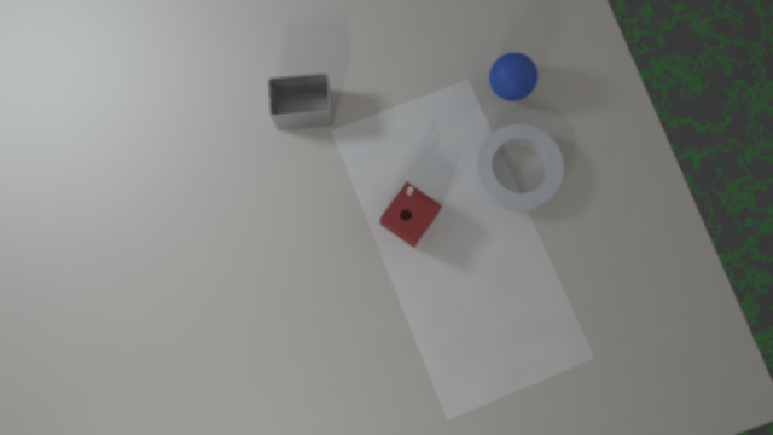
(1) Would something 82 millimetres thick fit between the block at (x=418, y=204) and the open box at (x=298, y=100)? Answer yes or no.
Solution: Yes
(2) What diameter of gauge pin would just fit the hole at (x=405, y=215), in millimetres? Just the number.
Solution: 16
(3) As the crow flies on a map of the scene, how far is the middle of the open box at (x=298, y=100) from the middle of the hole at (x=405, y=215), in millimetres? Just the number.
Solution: 211
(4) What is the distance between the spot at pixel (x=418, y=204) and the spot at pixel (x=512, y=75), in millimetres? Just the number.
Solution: 210
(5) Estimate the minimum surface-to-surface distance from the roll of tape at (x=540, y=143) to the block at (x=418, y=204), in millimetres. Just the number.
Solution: 64
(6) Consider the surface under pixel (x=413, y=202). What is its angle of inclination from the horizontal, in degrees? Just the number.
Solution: 1
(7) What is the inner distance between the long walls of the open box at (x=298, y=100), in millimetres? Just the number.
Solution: 50
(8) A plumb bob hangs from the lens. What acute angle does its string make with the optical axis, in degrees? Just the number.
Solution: 11
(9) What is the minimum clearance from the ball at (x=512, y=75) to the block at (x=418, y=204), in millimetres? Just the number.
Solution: 173
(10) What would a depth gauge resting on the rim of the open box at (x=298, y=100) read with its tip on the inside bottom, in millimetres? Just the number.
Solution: 51
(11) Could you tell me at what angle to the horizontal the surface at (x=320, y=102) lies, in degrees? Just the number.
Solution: 0
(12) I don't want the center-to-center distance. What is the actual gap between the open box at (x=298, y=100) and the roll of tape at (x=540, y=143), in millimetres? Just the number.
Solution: 202
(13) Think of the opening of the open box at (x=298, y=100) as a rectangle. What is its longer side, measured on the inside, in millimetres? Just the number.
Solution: 76
